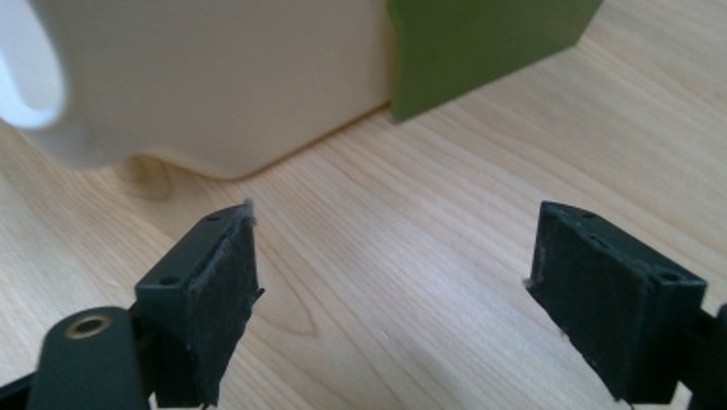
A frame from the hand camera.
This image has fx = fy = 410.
the surface at (x=85, y=38) camera distance (millimeters)	92
camera proximity the green lid at (x=486, y=30) vs the surface at (x=634, y=88)	green lid at (x=486, y=30)
camera range to the surface at (x=27, y=161) (millimeters)	155
viewer distance to the surface at (x=521, y=43) (millimeters)	200
deeper of the surface at (x=400, y=15) and the surface at (x=636, y=66)	surface at (x=636, y=66)
the surface at (x=154, y=161) distance from viewpoint (millimeters)	162
